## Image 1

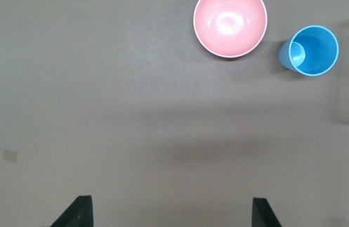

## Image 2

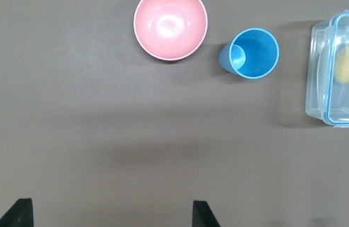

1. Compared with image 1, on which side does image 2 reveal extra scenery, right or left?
right
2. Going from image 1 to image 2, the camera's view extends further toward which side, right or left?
right
